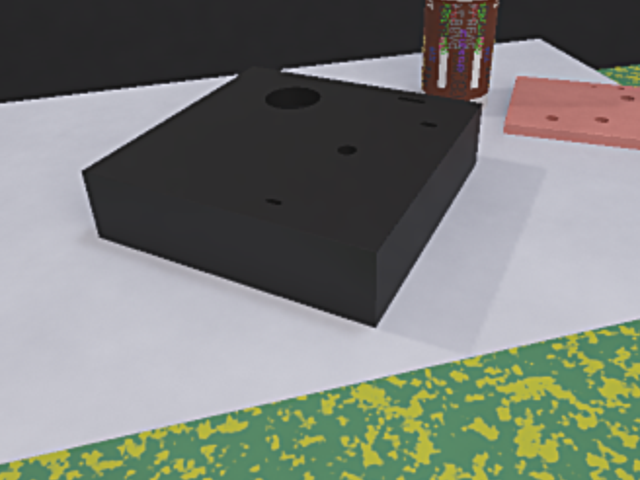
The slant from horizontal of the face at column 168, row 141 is 0 degrees.
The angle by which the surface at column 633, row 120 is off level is 0 degrees.
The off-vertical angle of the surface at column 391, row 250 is 1 degree.
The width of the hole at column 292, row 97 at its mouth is 4.2 cm.
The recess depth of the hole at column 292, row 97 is 1.5 cm.
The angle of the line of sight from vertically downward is 54 degrees.
